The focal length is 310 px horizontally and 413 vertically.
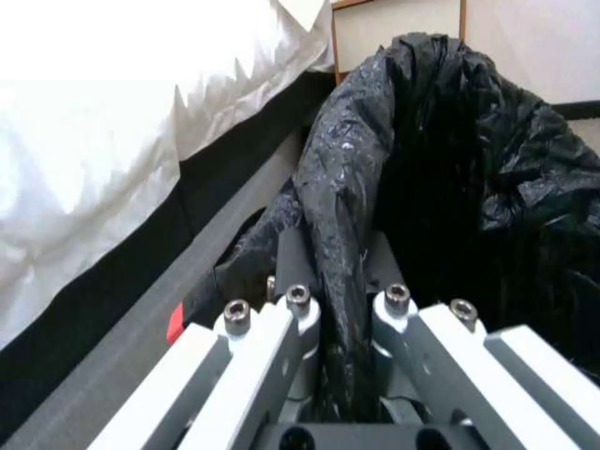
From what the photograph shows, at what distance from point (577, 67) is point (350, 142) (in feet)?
4.46

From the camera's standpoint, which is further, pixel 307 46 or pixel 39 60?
pixel 307 46

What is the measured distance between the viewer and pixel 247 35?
633 mm

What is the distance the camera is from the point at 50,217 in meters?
0.33

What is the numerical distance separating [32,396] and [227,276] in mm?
381

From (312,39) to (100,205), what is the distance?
2.286 ft

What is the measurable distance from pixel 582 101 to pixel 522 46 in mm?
251

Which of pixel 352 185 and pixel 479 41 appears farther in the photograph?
pixel 479 41

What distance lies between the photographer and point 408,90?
0.15 m

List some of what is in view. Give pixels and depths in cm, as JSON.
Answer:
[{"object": "crinkly black bag", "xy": [350, 157], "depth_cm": 11.4}]

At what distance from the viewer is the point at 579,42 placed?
1.01 m

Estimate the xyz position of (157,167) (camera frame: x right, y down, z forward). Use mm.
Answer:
(-204, -60, 437)

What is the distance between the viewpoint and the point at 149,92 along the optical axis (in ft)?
1.38

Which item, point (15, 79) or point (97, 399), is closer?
point (15, 79)

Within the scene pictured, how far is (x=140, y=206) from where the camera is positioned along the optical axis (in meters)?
0.42

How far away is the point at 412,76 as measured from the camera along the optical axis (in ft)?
0.50

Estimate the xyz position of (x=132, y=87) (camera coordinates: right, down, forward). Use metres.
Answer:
(-0.224, -0.137, 0.407)

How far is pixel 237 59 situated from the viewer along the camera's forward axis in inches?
23.71
